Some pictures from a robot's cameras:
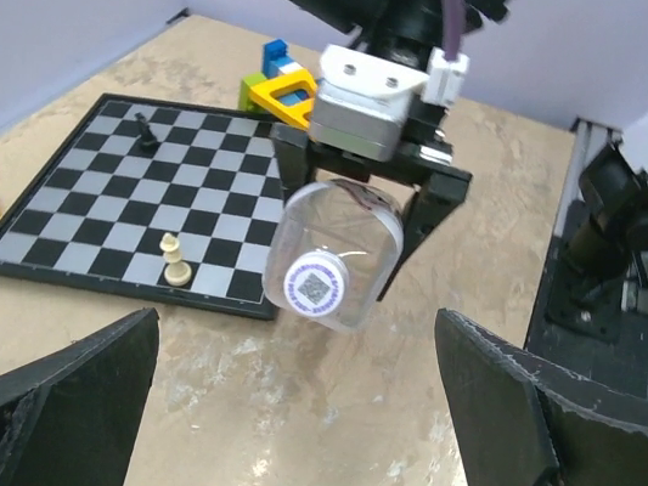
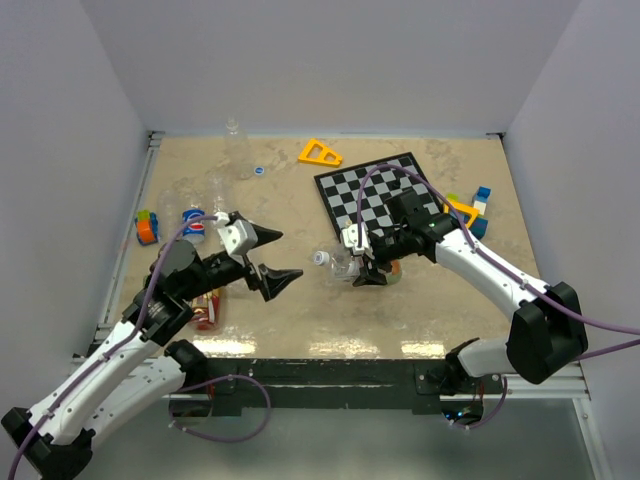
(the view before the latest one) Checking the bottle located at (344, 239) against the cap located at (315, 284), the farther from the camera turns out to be the bottle.
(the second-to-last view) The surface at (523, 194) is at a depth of 617 mm.
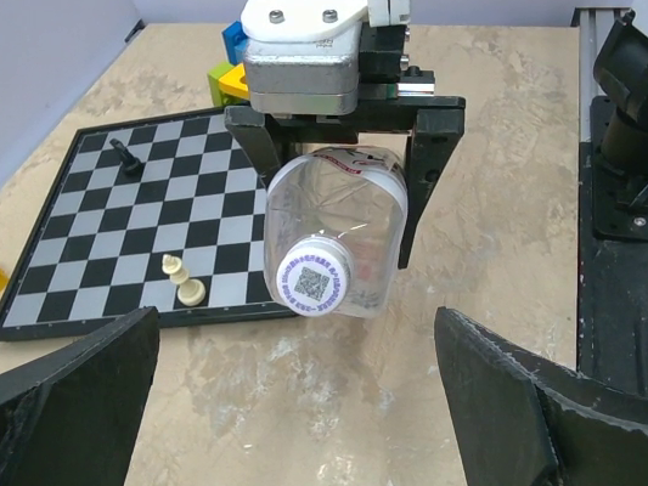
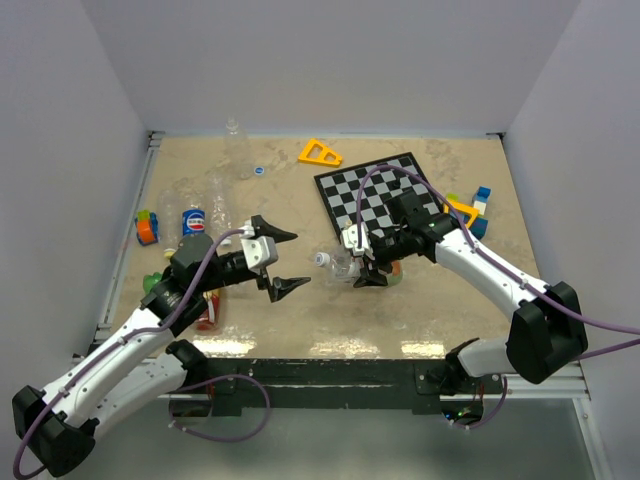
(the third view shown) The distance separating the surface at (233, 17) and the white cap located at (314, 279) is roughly 763 mm.
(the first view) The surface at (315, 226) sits 267 mm from the camera.
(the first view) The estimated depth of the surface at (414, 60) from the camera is 282 mm.
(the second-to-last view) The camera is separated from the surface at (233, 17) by 817 mm.
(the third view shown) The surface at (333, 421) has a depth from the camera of 378 mm.
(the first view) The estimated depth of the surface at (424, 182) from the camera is 274 mm.
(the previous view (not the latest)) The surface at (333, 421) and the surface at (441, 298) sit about 144 mm from each other.
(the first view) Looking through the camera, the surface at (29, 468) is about 81 mm away.
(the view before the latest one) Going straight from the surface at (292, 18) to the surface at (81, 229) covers 445 mm.
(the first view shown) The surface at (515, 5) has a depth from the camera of 662 mm.
